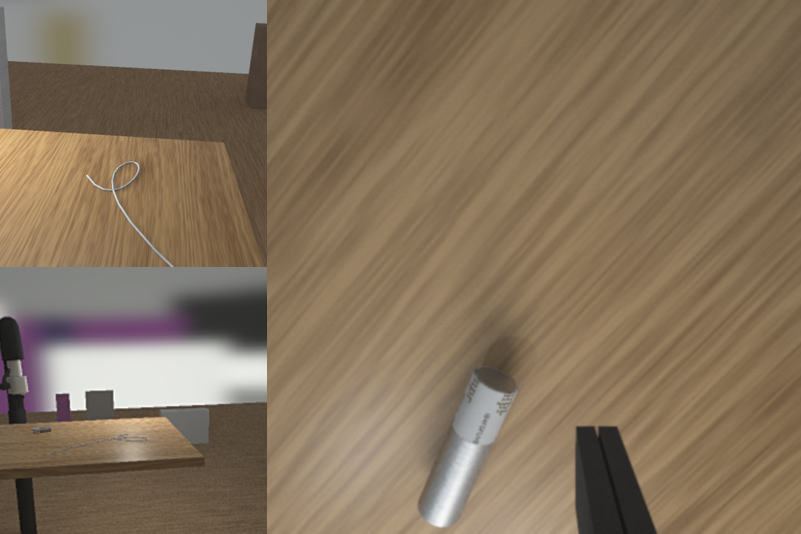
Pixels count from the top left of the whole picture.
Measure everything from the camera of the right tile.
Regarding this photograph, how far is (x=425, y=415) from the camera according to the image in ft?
0.655

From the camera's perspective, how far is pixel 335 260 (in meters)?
0.189

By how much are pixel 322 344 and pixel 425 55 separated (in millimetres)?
135

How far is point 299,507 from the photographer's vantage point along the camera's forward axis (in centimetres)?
21.0

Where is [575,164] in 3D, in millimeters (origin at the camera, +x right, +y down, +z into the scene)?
(18, -44, 178)

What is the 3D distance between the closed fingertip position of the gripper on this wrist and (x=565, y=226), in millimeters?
112

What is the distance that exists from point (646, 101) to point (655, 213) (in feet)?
0.152

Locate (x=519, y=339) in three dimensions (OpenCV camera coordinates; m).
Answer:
(-0.007, 0.033, 0.192)

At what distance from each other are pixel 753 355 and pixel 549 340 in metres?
0.094

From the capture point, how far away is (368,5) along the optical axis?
0.171 meters

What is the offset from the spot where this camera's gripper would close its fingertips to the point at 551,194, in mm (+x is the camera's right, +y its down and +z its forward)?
(-5, -73, 94)

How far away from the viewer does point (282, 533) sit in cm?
21.3

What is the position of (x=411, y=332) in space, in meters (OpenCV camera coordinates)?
(-0.056, 0.030, 0.193)

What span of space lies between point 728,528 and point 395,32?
10.80 inches

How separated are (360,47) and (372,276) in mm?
96

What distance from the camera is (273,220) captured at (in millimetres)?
187

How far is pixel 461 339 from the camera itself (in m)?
0.193

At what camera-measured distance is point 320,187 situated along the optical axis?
18.4cm

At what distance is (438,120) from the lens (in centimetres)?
17.7

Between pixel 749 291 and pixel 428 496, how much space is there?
170mm
